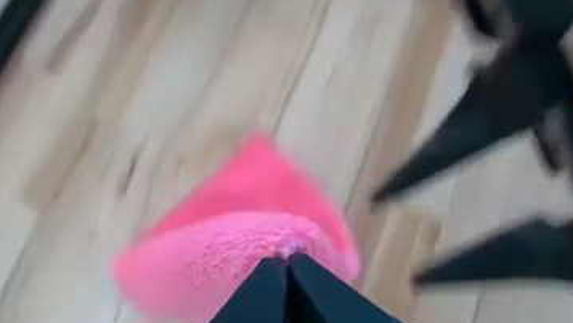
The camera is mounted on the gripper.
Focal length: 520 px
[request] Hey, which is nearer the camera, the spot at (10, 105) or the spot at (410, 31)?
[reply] the spot at (10, 105)
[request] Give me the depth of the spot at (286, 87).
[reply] 46.7 cm
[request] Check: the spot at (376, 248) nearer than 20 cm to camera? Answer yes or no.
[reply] no
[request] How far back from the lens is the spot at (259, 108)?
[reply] 45.8 cm
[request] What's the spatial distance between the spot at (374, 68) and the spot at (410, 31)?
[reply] 5.3 cm
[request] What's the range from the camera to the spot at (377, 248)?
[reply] 42.8 cm
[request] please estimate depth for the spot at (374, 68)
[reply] 48.3 cm
